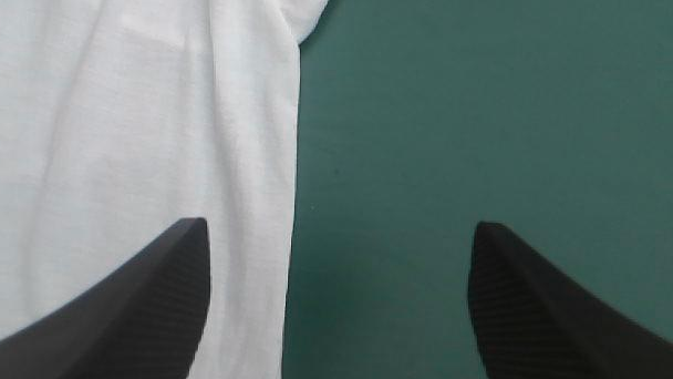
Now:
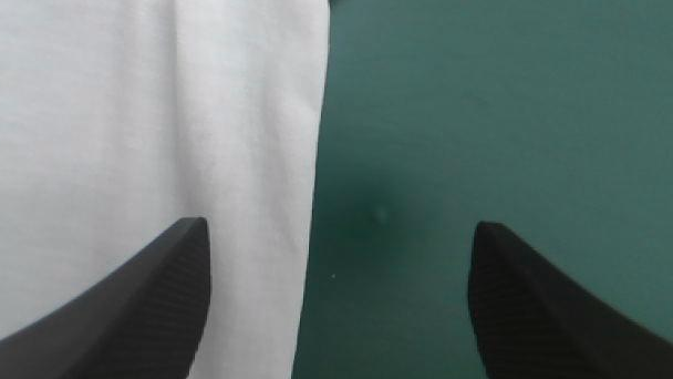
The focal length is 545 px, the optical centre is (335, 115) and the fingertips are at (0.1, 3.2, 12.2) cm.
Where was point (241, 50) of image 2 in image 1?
[251, 74]
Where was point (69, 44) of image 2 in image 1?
[152, 79]
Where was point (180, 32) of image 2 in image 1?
[216, 66]
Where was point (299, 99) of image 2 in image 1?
[284, 99]
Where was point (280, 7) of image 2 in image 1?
[271, 48]
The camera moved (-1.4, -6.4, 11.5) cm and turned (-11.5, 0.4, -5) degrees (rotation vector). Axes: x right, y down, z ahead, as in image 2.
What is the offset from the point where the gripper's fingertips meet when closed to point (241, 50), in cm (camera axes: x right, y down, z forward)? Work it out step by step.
Match in image 1: (251, 74)
Lens distortion: small
Corrected for the turn = (251, 74) rotated by (11.5, -0.4, 5) degrees = (253, -47)
Disparity in y = -47 - 50 = -97 px
Pixels from centre = -47 - 115 = -162 px
Depth = (focal length * move down - pixels from centre * move ahead) / disparity = (545 * (-6.4) - (-162) * 11.5) / (-97) = (-3488 - (-1863)) / (-97) = -1625 / (-97) = 16.8 cm
Right of the camera = (x - centre x) * depth / focal length = (241 - 335) * 16.8 / 545 = -2.9 cm
Down from the camera = (y - centre y) * depth / focal length = (50 - 115) * 16.8 / 545 = -2.0 cm
From the fingertips = (right, down, depth) - fingertips = (-2.9, -2.0, 16.8) - (0.1, 3.2, 12.2) = (-3.0, -5.2, 4.6) cm
Between the fingers? no
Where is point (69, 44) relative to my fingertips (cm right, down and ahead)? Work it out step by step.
Match in image 1: (152, 79)
Lens distortion: small
Corrected for the turn = (152, 79) rotated by (11.5, -0.4, 5) degrees = (150, -51)
Disparity in y = -51 - 44 = -95 px
Pixels from centre = -51 - 115 = -166 px
Depth = (focal length * move down - pixels from centre * move ahead) / disparity = (545 * (-6.4) - (-166) * 11.5) / (-95) = (-3488 - (-1909)) / (-95) = -1579 / (-95) = 16.6 cm
Right of the camera = (x - centre x) * depth / focal length = (69 - 335) * 16.6 / 545 = -8.1 cm
Down from the camera = (y - centre y) * depth / focal length = (44 - 115) * 16.6 / 545 = -2.2 cm
From the fingertips = (right, down, depth) - fingertips = (-8.1, -2.2, 16.6) - (0.1, 3.2, 12.2) = (-8.2, -5.4, 4.4) cm
Between the fingers? no
